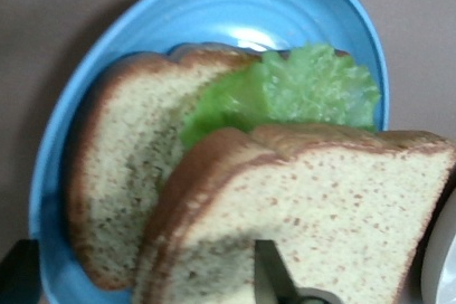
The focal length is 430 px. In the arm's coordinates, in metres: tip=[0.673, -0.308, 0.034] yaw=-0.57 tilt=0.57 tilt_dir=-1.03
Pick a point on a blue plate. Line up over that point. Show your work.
Blue plate: pixel (249, 1)
Going straight down, the gripper lands at: (147, 254)
Gap right in the picture ≈ 0.074 m
Gap up in the picture ≈ 0.086 m
Picture right, in the arm's axes = (cos(yaw), sin(yaw)) = (cos(-0.57), sin(-0.57)) = (0.842, -0.540)
Picture up, in the arm's axes = (-sin(yaw), cos(yaw)) = (0.540, 0.842)
Move = gap right · picture right + gap up · picture up = 0.074 · (0.842, -0.540) + 0.086 · (0.540, 0.842) = (0.109, 0.032) m
New position = tip + move = (0.673, -0.308) + (0.109, 0.032) = (0.782, -0.276) m
Distance to move = √(0.109² + 0.032²) = 0.114 m
Lined up to begin with (within 0.02 m)? 0.114 ≥ 0.02, so no
